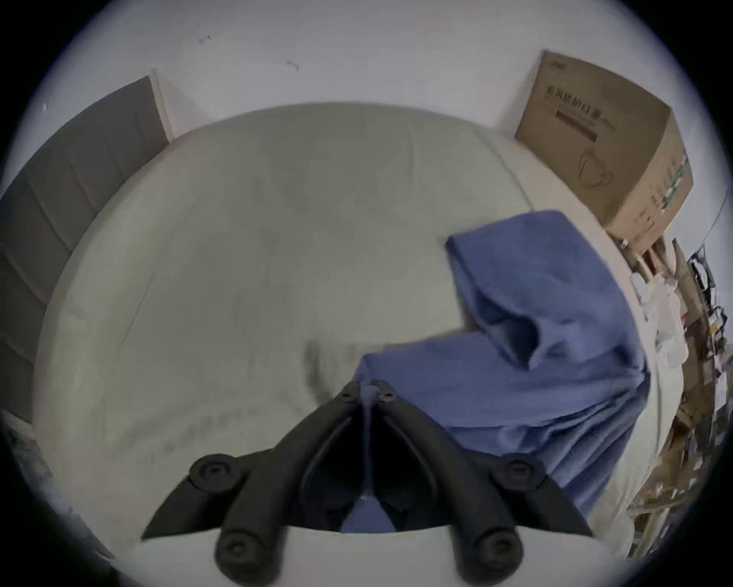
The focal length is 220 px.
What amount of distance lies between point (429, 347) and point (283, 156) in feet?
1.149

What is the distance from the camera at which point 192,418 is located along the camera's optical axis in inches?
4.16

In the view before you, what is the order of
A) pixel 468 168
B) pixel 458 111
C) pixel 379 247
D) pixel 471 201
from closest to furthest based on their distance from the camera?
pixel 379 247 → pixel 471 201 → pixel 468 168 → pixel 458 111

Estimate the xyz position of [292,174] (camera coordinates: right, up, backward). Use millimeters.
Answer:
(-102, 163, -257)

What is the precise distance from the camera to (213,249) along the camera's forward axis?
0.183 m

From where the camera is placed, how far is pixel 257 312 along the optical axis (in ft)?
0.502

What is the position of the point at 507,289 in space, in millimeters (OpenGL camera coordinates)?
(130, 4, -175)

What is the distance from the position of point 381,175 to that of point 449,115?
2.327ft

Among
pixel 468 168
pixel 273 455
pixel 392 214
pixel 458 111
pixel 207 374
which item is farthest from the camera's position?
pixel 458 111

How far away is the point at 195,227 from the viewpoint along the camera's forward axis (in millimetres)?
200

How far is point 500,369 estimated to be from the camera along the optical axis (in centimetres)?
14.4

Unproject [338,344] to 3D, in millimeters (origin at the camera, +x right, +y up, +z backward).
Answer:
(-20, -34, -146)

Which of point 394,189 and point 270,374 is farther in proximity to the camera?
point 394,189

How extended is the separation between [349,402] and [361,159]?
1.061 feet

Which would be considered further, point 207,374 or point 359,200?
point 359,200

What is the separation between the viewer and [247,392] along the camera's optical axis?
4.83 inches

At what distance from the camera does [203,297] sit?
15.5cm

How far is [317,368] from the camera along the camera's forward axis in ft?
0.447

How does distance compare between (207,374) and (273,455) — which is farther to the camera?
(207,374)

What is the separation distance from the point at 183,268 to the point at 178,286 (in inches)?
0.90

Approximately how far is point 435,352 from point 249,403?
0.438 feet

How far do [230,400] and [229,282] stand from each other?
99 millimetres

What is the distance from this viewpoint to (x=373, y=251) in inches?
7.52
